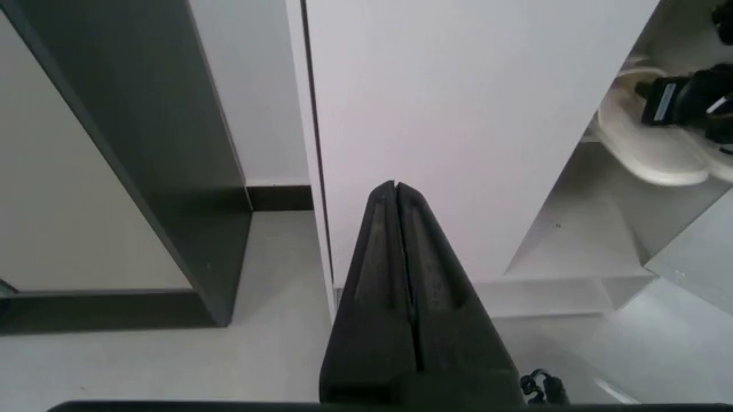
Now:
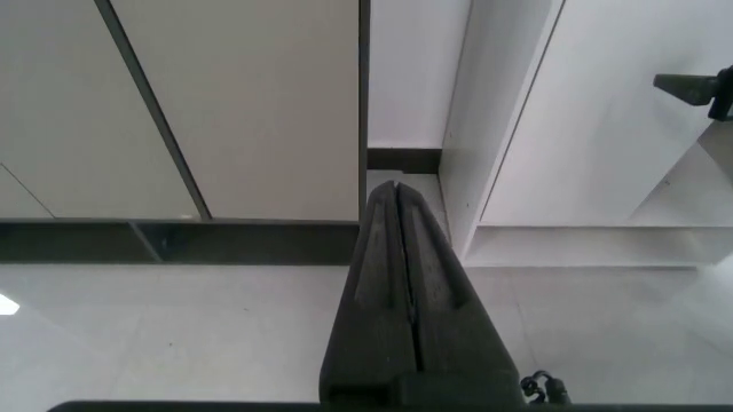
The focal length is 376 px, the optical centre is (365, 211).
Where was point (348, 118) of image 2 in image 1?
[103, 187]
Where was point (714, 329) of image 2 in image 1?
[615, 390]
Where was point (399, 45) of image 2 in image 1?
[240, 75]
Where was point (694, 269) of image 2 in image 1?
[600, 315]
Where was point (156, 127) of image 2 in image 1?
out of view
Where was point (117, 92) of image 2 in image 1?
out of view
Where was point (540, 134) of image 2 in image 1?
[358, 193]
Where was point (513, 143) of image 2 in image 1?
[331, 204]
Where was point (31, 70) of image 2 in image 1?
out of view
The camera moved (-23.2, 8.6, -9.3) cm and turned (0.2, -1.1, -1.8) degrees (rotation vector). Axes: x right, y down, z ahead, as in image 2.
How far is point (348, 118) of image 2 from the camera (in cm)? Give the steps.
Same point in image 1: (103, 187)
Lens distortion: small
With the camera's turn undone = (103, 187) rotated by (-0.2, 1.1, 1.8) degrees = (114, 181)
Disparity in x = 114 - 348 = -234 px
Pixels from centre = 114 - 365 = -251 px
Depth = (focal length · move right - pixels from centre · move ahead) / disparity = (376 · (-23.2) - (-251) · (-9.3)) / (-234) = (-8723.2 - 2334.3) / (-234) = -11057.5 / (-234) = 47.3 cm
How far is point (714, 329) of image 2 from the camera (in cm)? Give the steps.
Same point in image 1: (615, 390)
Lens distortion: small
With the camera's turn undone = (615, 390) rotated by (-0.2, 1.1, 1.8) degrees = (620, 402)
Disparity in x = 620 - 714 = -94 px
Pixels from centre = 620 - 365 = 255 px
Depth = (focal length · move right - pixels from centre · move ahead) / disparity = (376 · (-23.2) - 255 · (-9.3)) / (-94) = (-8723.2 - (-2371.5)) / (-94) = -6351.7 / (-94) = 67.6 cm
